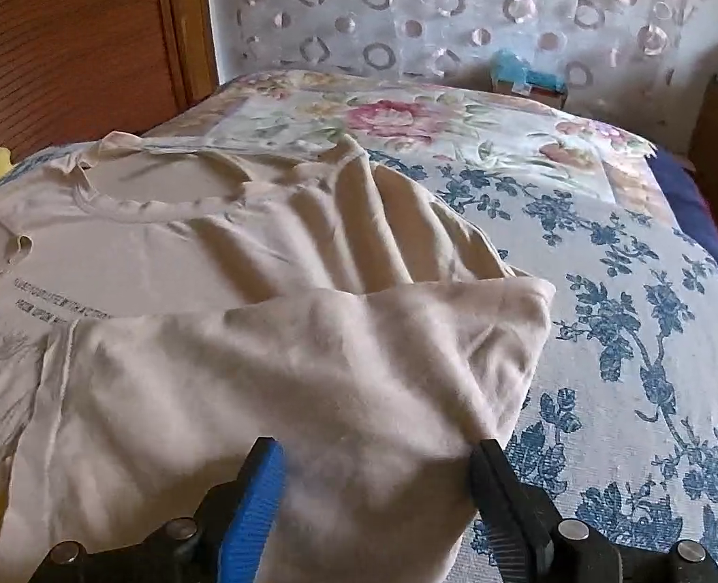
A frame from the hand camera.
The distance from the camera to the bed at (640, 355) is 153 mm.
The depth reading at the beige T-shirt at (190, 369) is 146 mm.
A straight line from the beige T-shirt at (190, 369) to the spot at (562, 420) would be 136 mm long.
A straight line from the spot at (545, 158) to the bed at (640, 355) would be 846 mm long.
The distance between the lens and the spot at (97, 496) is 112 mm.
